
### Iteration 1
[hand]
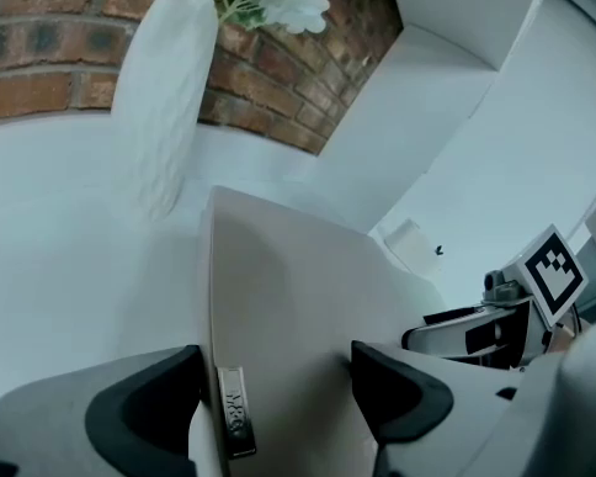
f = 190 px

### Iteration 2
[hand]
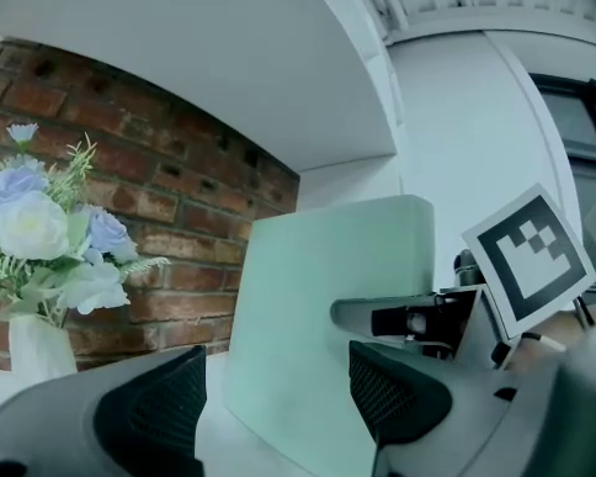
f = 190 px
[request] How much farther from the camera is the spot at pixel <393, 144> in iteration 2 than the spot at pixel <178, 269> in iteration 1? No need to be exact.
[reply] 0.16 m
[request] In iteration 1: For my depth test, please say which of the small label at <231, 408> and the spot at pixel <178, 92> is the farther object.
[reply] the spot at pixel <178, 92>
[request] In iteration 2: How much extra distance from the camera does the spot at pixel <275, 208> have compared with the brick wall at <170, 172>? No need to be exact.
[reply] 0.22 m
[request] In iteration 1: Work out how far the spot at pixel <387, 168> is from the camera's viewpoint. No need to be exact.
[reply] 0.39 m
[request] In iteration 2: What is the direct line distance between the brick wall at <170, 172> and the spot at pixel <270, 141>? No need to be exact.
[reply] 0.20 m
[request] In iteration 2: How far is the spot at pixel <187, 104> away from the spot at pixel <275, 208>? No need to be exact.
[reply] 0.32 m
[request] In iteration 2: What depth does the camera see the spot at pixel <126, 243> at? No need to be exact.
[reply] 0.13 m
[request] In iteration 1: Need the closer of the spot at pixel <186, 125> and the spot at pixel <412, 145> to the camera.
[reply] the spot at pixel <186, 125>
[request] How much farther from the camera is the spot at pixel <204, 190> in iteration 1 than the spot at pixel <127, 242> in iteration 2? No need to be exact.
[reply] 0.12 m
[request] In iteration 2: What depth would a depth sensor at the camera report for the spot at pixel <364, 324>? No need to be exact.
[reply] 0.13 m
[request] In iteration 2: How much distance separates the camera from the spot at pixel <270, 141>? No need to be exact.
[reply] 0.35 m
